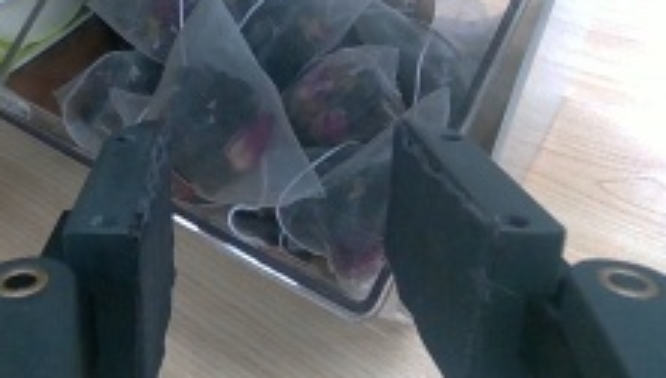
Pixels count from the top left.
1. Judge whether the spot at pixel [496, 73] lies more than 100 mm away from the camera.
Yes
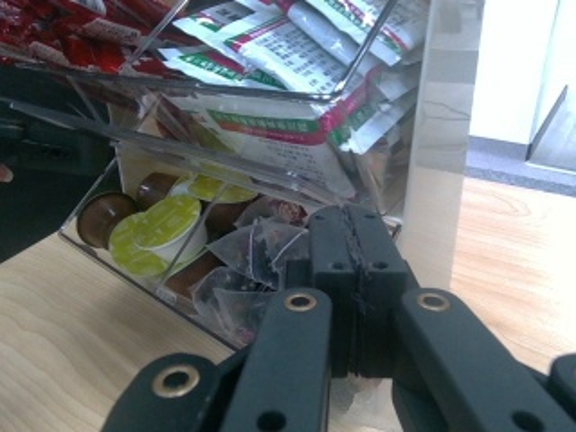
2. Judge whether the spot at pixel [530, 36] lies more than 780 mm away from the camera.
Yes
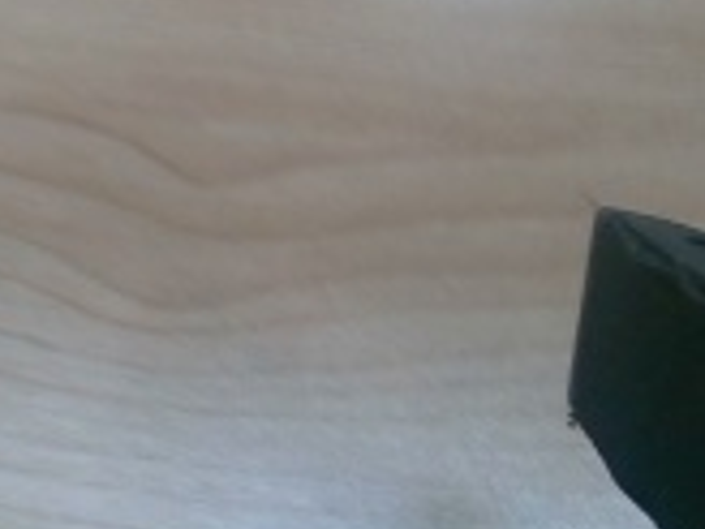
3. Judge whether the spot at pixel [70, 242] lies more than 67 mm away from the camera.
Yes
